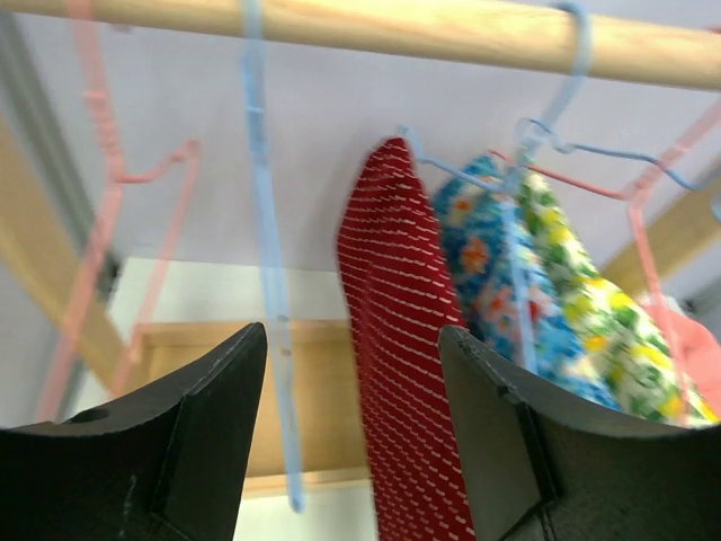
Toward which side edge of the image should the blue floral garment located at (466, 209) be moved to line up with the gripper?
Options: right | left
left
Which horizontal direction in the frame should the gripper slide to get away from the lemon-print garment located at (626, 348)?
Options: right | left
left
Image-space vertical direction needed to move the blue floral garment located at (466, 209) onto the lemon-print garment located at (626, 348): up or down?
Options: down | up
down
